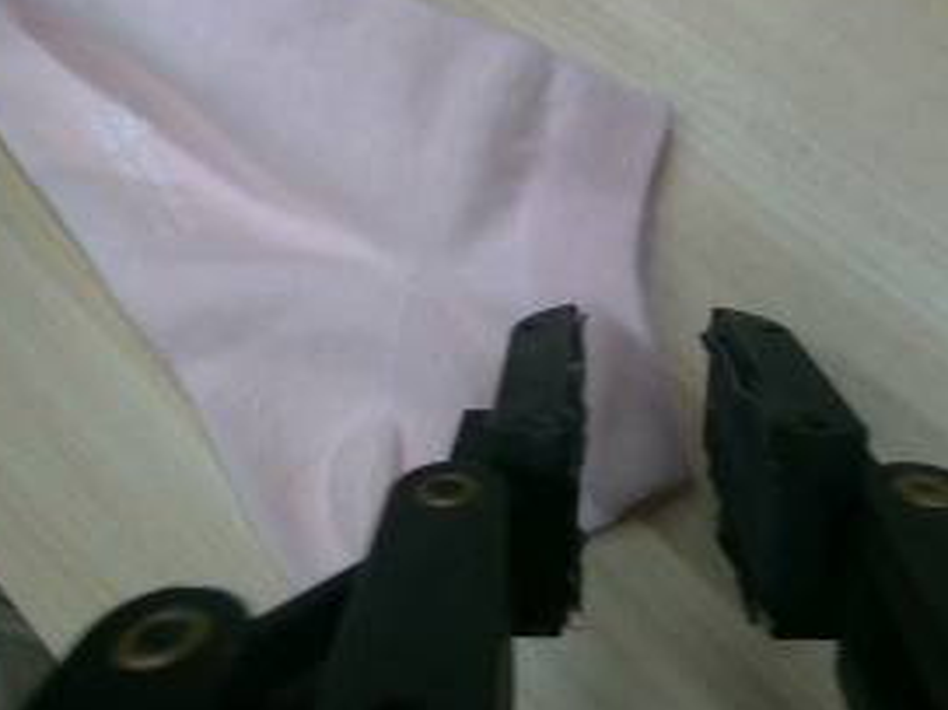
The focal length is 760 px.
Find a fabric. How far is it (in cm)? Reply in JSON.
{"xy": [341, 176], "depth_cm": 13.7}
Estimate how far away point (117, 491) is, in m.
0.134
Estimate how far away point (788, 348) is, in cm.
8.8
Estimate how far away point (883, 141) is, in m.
0.127
